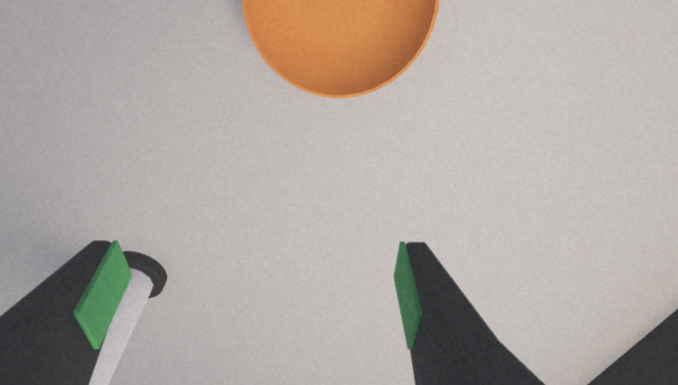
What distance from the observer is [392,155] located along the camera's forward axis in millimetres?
478

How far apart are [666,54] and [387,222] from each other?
0.32 metres

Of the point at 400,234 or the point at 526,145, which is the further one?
the point at 400,234

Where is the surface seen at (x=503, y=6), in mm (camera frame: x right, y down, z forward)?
(145, -164, 381)

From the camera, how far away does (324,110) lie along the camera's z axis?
446mm

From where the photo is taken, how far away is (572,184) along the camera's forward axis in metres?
0.50

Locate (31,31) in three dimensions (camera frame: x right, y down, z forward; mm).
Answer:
(-306, -160, 400)

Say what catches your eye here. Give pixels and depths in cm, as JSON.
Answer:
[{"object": "bowl", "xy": [339, 24], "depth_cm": 38.8}]

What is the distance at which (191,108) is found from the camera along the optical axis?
447mm

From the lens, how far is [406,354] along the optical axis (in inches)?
28.76

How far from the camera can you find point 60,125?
46.4 cm

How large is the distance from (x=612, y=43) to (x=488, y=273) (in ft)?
1.05

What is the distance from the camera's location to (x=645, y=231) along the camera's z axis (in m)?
0.54

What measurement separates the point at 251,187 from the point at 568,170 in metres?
0.37

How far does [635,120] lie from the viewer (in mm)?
445

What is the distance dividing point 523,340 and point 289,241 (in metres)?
0.43
